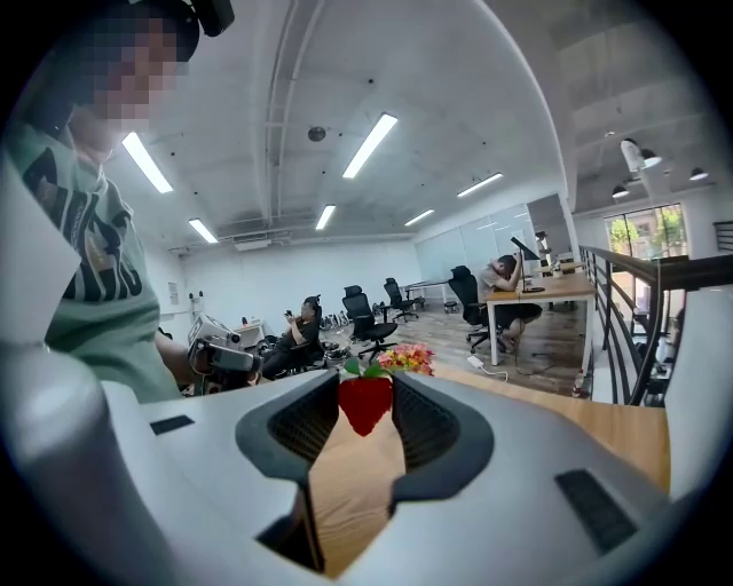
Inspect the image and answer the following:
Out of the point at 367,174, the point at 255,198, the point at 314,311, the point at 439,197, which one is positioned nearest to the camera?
the point at 314,311

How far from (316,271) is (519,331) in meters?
5.001

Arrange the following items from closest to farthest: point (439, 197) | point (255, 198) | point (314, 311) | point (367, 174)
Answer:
point (314, 311) < point (255, 198) < point (367, 174) < point (439, 197)

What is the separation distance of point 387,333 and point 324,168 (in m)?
3.433

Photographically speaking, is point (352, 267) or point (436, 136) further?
point (352, 267)

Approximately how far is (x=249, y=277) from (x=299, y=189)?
2.806 m

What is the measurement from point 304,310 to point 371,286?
12.868 feet

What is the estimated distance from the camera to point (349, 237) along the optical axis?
5361 mm

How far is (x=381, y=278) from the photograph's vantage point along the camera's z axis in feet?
19.976

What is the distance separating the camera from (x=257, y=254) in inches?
178.24

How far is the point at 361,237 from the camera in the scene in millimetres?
5600

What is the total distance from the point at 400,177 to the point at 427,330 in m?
3.838

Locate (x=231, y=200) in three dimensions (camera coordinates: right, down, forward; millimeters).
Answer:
(-2873, -1883, 2900)

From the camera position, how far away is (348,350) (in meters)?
2.955

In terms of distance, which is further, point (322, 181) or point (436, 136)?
point (322, 181)

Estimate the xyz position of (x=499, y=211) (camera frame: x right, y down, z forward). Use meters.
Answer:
(3.804, -2.211, 3.938)

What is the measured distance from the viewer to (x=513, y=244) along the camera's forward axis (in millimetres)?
3788

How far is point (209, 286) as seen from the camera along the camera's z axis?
12.602ft

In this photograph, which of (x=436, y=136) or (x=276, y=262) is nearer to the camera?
(x=436, y=136)

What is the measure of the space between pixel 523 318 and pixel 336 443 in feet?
6.568

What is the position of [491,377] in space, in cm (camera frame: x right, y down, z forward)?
(122.4, 86.4, 135.3)

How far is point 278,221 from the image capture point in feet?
14.203

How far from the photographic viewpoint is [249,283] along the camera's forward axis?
4.353 metres
